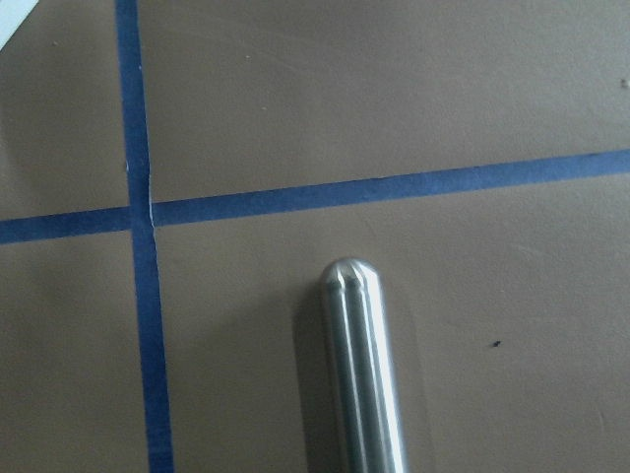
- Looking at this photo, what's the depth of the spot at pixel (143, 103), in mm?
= 193
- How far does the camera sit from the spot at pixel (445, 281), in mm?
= 184
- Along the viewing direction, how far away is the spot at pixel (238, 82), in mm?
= 193
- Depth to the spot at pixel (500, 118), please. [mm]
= 190
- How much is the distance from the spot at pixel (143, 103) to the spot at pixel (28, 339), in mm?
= 107
